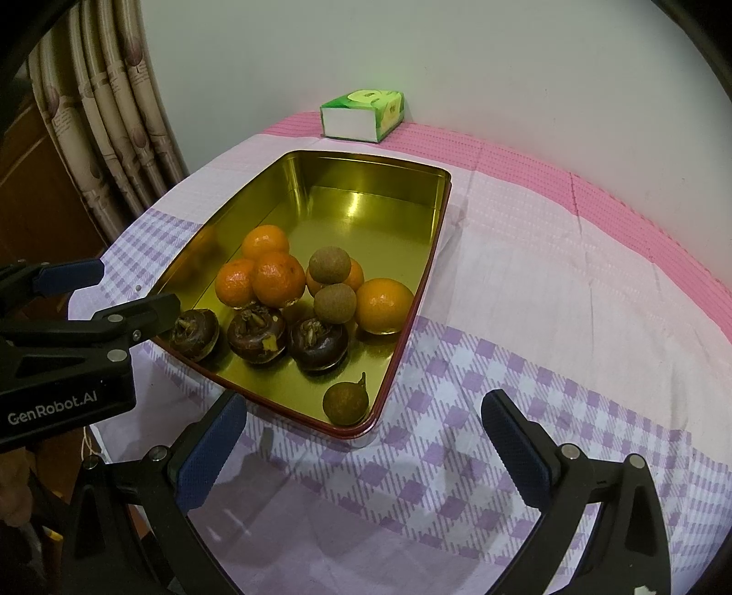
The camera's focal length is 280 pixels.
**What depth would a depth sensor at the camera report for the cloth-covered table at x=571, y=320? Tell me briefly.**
Close to 19.2 cm.

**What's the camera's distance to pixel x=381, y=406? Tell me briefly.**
Depth: 12.1 cm.

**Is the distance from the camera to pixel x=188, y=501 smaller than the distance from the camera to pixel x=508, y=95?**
yes

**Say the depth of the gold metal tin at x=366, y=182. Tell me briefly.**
About 27.2 cm.

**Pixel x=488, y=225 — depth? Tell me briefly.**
It's roughly 25.6 cm from the lens.

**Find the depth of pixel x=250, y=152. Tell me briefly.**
It's roughly 38.4 cm from the lens.

